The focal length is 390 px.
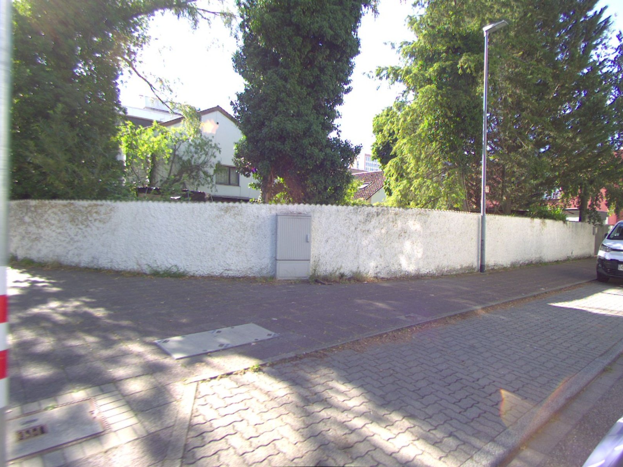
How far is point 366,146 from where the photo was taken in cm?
902

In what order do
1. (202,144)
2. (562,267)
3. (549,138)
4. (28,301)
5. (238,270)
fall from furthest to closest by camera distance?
1. (202,144)
2. (549,138)
3. (562,267)
4. (238,270)
5. (28,301)

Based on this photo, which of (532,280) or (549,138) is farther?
(549,138)

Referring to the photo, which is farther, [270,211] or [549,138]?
[549,138]

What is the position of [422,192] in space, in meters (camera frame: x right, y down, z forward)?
(4.86, -1.75, 16.77)

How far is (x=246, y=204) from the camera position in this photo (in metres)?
8.61

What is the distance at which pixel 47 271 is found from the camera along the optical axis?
28.3ft

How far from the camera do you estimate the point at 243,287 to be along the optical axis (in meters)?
7.40

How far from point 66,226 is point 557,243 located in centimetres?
1736

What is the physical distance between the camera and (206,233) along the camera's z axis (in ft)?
28.2

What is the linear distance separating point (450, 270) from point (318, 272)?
4.05 m

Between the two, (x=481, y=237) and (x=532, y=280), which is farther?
(x=481, y=237)

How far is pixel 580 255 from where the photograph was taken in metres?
18.0

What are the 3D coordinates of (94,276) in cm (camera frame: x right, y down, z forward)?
(-450, 85, 813)

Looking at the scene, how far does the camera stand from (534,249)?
47.1 ft

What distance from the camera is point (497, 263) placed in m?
12.4

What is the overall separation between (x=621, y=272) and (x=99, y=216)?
13.6 m

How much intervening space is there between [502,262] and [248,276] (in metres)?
8.71

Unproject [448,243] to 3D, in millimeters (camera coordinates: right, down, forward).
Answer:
(3761, 256, 10516)

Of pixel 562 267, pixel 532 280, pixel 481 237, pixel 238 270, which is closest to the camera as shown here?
pixel 238 270

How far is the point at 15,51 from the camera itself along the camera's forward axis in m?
1.47

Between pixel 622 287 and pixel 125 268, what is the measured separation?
12.5 m

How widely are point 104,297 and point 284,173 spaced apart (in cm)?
546
